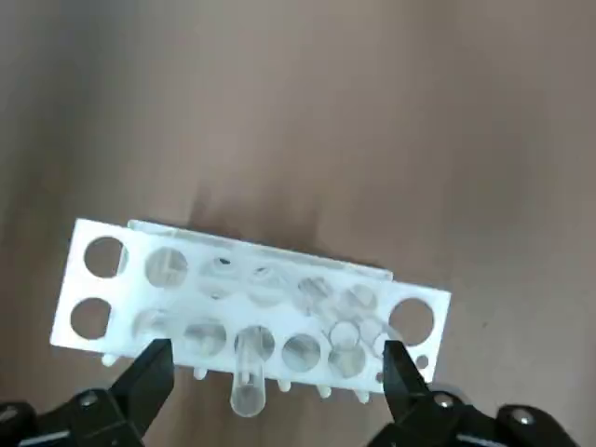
Estimate the test tube seen at (247, 399)'s real width, not how big it looks in the image.
Answer:
roughly 0.014 m
How far off is the test tube seen at (247, 399) from whoever took this picture?
Answer:
roughly 0.166 m
